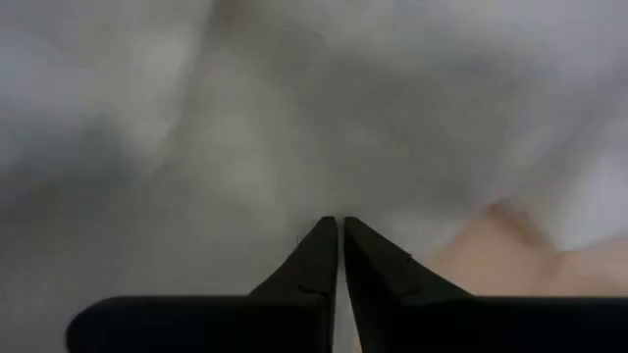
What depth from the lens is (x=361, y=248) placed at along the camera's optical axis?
83mm

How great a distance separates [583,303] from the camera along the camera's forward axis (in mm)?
35

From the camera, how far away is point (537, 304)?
35mm

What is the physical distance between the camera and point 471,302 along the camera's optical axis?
0.038 metres

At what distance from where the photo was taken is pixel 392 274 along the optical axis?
0.221ft

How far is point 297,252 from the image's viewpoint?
3.07 inches

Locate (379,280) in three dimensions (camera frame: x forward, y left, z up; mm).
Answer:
(69, -14, -22)

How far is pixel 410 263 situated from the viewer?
7.3 cm

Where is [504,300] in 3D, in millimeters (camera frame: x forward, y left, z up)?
(36, -22, -14)

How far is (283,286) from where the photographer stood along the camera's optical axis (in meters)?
0.062

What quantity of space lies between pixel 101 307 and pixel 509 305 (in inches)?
1.78

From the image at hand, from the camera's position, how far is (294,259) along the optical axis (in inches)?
2.90

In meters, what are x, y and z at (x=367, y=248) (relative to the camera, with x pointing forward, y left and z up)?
(0.082, -0.013, -0.018)

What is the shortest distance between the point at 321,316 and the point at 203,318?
15 millimetres
